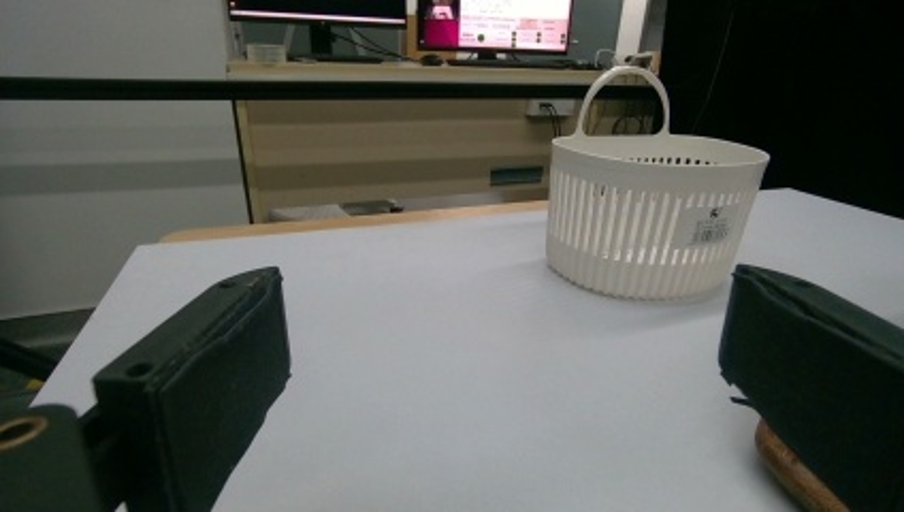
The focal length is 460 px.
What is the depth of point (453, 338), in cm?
28.7
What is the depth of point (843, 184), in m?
0.853
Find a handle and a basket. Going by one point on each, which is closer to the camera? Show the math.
Handle: at (623, 69), depth ≈ 37.6 cm
Basket: at (651, 193), depth ≈ 30.3 cm
Depths: 30.3 < 37.6
Closer: basket
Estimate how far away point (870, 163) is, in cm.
81.1
